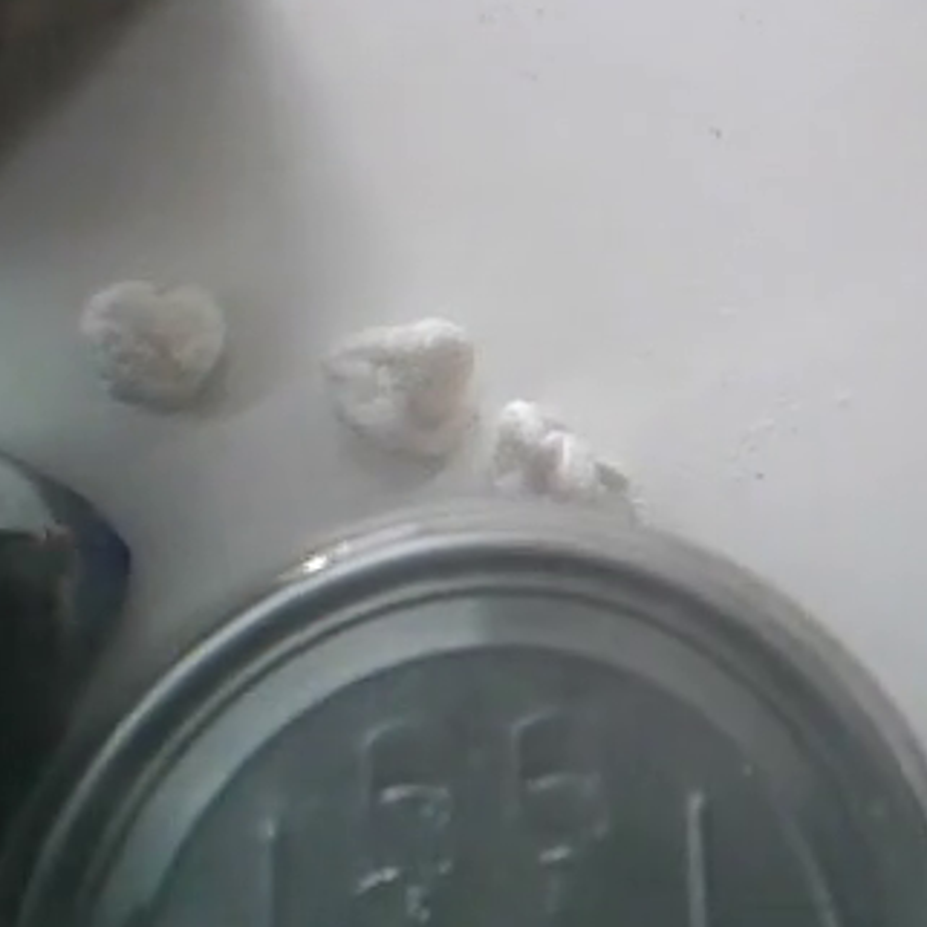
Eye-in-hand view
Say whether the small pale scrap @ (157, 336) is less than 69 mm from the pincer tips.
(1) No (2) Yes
1
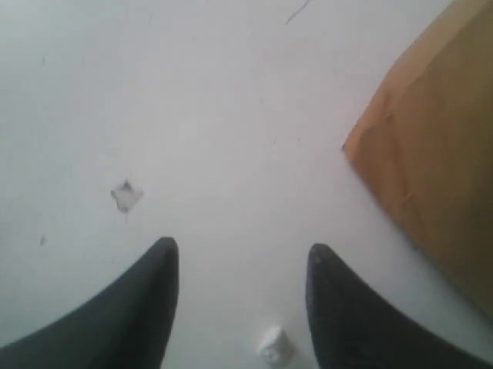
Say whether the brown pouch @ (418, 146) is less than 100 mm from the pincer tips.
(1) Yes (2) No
2
